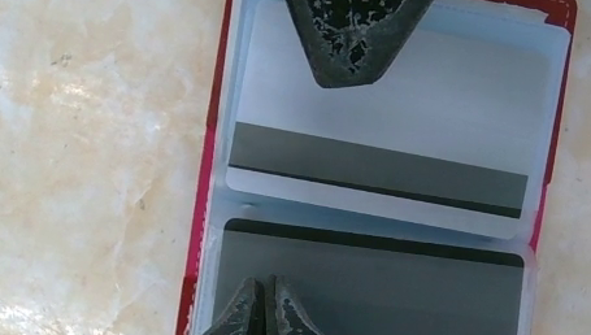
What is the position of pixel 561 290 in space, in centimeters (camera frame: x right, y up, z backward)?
(8.4, -3.9, -17.5)

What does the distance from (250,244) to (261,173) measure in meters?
0.020

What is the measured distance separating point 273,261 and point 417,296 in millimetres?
41

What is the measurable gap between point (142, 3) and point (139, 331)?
0.097 metres

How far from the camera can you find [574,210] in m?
0.176

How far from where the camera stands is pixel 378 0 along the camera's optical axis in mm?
94

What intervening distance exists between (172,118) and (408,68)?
0.228ft

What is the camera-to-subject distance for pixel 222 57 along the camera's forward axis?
166 mm

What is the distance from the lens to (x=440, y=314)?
0.507ft

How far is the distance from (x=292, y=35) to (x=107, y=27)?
5.4cm

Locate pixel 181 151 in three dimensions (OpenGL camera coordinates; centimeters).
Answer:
(-3.4, 0.5, -16.6)

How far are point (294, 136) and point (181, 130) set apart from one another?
1.35 inches

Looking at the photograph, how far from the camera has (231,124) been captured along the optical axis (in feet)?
0.518

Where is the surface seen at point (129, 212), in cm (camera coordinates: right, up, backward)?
(-4.9, -1.3, -16.4)

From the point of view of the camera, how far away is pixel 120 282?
163 millimetres

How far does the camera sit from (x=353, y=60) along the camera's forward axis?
102 mm

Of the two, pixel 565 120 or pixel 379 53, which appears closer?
pixel 379 53

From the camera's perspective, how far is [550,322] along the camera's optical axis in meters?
0.175

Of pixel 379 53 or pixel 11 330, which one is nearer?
pixel 379 53

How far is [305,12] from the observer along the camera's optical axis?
0.098 m

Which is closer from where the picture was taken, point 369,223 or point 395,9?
point 395,9
